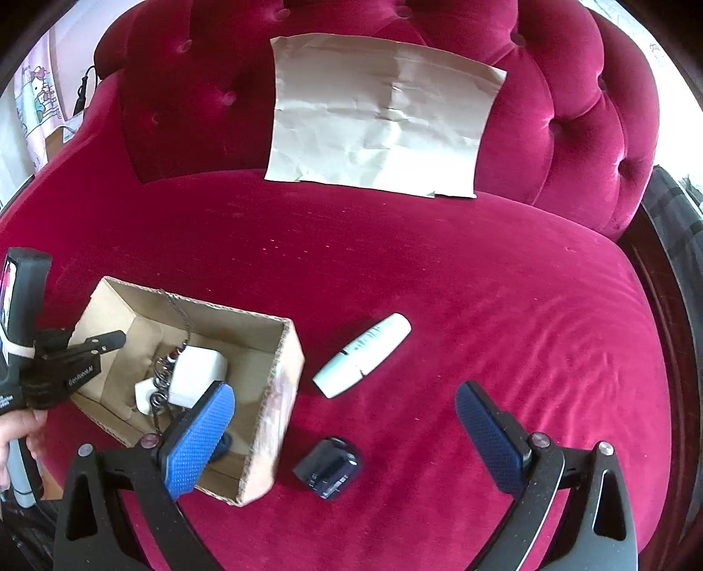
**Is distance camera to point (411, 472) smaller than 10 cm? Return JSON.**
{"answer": false}

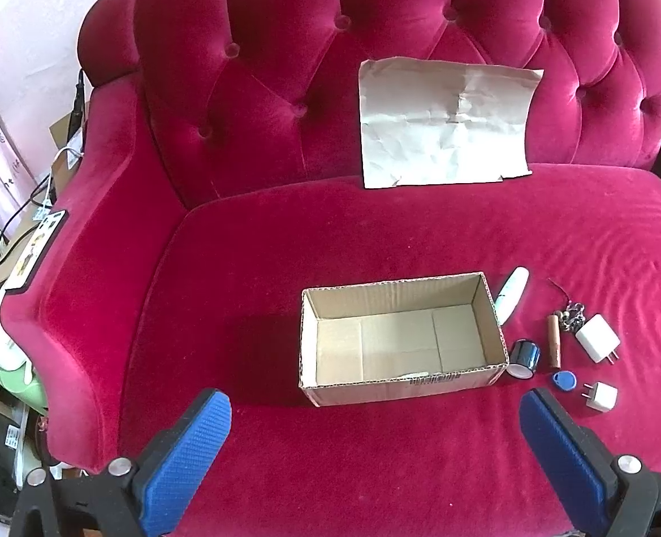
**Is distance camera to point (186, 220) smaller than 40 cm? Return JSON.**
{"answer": false}

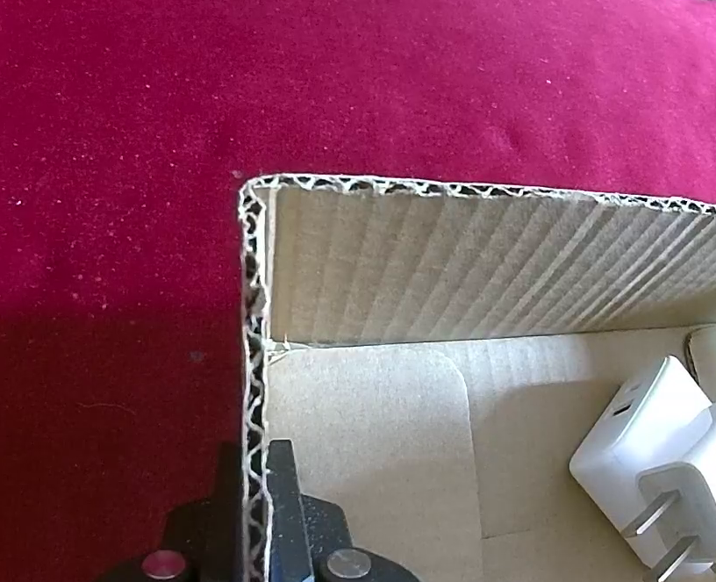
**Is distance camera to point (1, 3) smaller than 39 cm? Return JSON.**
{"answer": true}

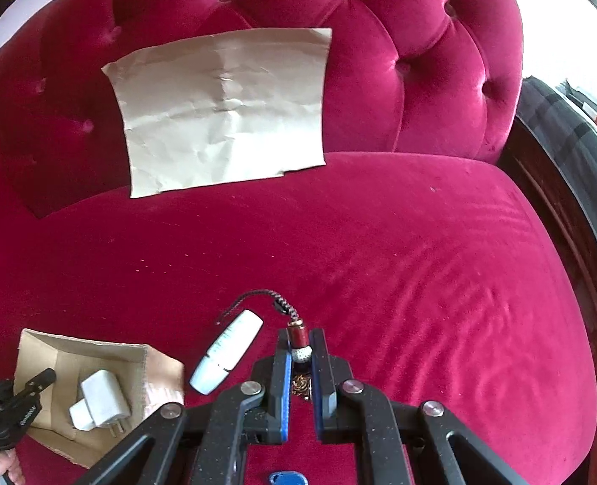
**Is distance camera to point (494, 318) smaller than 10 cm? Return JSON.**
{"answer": false}

